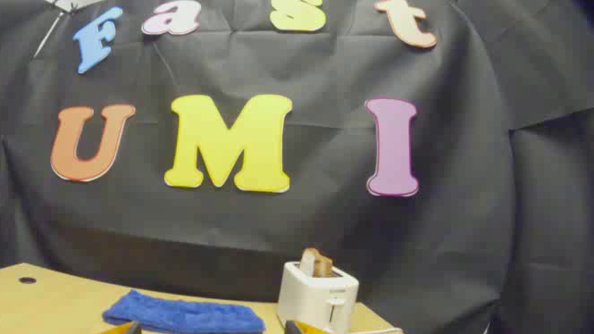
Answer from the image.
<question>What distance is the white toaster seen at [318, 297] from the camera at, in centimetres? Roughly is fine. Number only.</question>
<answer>49</answer>
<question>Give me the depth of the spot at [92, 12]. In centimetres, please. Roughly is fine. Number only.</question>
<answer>91</answer>
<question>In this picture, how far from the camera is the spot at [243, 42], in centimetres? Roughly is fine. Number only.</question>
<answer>88</answer>
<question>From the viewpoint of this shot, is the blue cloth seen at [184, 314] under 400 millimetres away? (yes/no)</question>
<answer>no</answer>
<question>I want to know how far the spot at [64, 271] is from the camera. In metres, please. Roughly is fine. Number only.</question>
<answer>0.63</answer>
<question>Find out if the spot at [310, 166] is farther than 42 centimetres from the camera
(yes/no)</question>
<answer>yes</answer>
